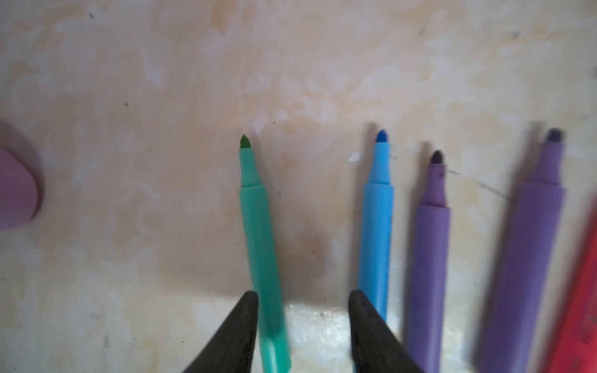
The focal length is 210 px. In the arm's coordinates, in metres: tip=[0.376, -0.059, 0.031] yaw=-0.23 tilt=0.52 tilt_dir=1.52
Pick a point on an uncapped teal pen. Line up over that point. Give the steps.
Uncapped teal pen: pixel (258, 245)
Where the gripper would land: (305, 282)
Offset right in the image ≈ -0.024 m
Offset up in the image ≈ 0.020 m
Image right, in the arm's axes = (cos(yaw), sin(yaw)) = (cos(-0.23), sin(-0.23)) = (0.974, -0.228)
Image up, in the arm's axes = (-sin(yaw), cos(yaw)) = (0.228, 0.974)
Move = offset right × image right + offset up × image up = -0.024 × (0.974, -0.228) + 0.020 × (0.228, 0.974) = (-0.019, 0.025) m
New position = tip + move = (0.376, -0.059) + (-0.019, 0.025) = (0.357, -0.034) m
Length of the move = √((-0.019)² + 0.025²) = 0.031 m
Lined up already (within 0.02 m)? 0.031 ≥ 0.02, so no
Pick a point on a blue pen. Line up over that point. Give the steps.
Blue pen: pixel (376, 232)
Where the gripper would land: (305, 282)
Offset right in the image ≈ 0.036 m
Offset up in the image ≈ 0.028 m
Image right, in the arm's axes = (cos(yaw), sin(yaw)) = (cos(-0.23), sin(-0.23)) = (0.974, -0.228)
Image up, in the arm's axes = (-sin(yaw), cos(yaw)) = (0.228, 0.974)
Move = offset right × image right + offset up × image up = 0.036 × (0.974, -0.228) + 0.028 × (0.228, 0.974) = (0.041, 0.019) m
New position = tip + move = (0.376, -0.059) + (0.041, 0.019) = (0.417, -0.040) m
Length of the move = √(0.041² + 0.019²) = 0.045 m
Lined up already (within 0.02 m)? 0.045 ≥ 0.02, so no
